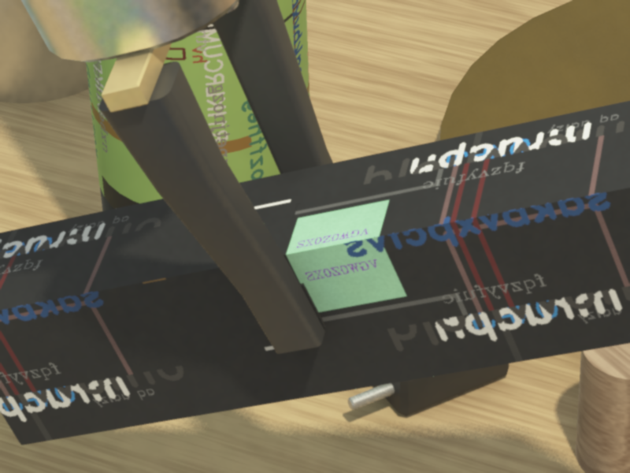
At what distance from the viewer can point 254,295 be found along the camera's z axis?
1.906ft

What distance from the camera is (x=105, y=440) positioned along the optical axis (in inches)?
30.01

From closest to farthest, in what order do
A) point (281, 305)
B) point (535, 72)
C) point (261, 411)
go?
point (281, 305) < point (261, 411) < point (535, 72)

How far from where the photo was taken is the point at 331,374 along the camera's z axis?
60.8cm

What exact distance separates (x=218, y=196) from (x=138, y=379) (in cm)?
9.2

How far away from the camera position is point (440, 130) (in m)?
0.859

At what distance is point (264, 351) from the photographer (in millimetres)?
608

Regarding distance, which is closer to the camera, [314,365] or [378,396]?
[314,365]

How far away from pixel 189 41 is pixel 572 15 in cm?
23.7

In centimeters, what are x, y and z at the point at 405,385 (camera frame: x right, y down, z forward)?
(3.0, 4.9, 75.6)

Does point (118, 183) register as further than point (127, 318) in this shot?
Yes

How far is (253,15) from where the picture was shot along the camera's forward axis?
1.951 ft

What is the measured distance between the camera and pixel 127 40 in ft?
1.745

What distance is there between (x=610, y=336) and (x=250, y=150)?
0.217m

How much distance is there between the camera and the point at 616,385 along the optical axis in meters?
0.711

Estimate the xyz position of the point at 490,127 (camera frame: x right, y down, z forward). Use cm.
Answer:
(6.7, -4.1, 86.9)

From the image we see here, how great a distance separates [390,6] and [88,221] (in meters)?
0.356

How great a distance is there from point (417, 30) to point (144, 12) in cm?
43.5

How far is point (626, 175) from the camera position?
0.555 metres

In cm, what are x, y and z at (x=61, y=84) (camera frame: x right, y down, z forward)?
(-10.2, -6.1, 91.7)

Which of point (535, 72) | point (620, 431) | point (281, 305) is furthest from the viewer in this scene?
point (535, 72)

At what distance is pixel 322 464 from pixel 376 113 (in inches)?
7.89

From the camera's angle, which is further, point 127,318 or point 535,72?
point 535,72
